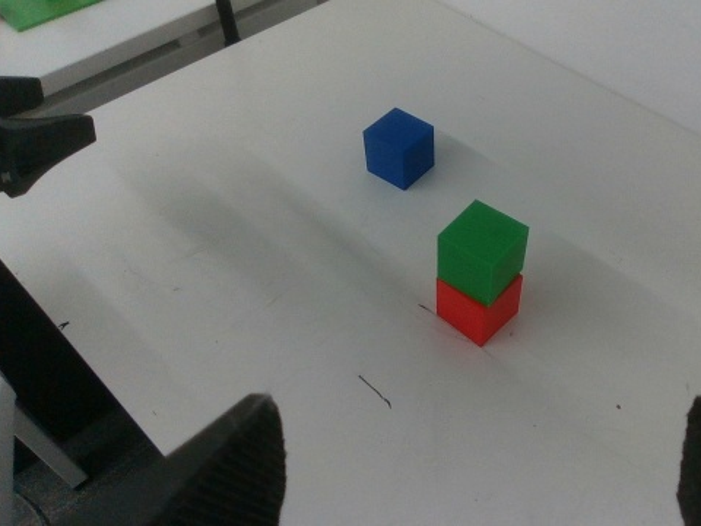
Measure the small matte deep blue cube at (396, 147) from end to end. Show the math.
True size ~ 7.8 cm
Edges: (364, 131), (432, 165)
Size in pixels = sqrt((432 - 364)**2 + (165 - 131)**2) = 76 px
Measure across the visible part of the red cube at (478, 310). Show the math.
True size ~ 6.6 cm
Edges: (439, 313), (517, 309)
Size in pixels = sqrt((517 - 439)**2 + (313 - 309)**2) = 78 px
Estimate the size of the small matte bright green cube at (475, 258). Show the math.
True size ~ 6.9 cm
Edges: (457, 289), (504, 213)
Size in pixels = sqrt((504 - 457)**2 + (289 - 213)**2) = 89 px
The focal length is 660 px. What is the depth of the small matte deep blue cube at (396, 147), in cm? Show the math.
Depth = focal length * true size / size in pixels = 660 * 7.8 / 76 = 67.7 cm
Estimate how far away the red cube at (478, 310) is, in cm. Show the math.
Depth = focal length * true size / size in pixels = 660 * 6.6 / 78 = 55.8 cm
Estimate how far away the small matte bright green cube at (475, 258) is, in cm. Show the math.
Depth = focal length * true size / size in pixels = 660 * 6.9 / 89 = 51.2 cm
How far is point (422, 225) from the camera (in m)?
0.633
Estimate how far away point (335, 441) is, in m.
0.488
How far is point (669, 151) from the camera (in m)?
0.713
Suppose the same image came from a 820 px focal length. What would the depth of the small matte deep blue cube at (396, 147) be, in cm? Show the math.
Depth = focal length * true size / size in pixels = 820 * 7.8 / 76 = 84.2 cm
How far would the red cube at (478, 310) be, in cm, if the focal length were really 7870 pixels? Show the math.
Depth = focal length * true size / size in pixels = 7870 * 6.6 / 78 = 665.9 cm
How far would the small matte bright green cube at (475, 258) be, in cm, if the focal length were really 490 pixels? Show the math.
Depth = focal length * true size / size in pixels = 490 * 6.9 / 89 = 38.0 cm
